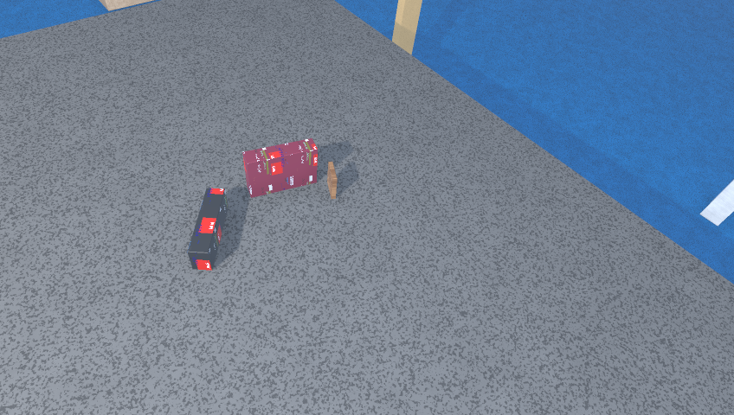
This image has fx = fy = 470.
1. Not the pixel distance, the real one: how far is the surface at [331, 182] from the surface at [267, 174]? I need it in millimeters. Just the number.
106
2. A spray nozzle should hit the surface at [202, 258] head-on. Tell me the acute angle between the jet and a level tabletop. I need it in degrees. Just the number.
0
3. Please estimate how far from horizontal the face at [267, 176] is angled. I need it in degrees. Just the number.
90
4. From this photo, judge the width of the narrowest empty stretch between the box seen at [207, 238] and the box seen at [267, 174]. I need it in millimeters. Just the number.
40
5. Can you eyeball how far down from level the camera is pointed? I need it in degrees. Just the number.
49
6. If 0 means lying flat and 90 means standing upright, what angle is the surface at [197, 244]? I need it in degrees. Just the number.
0
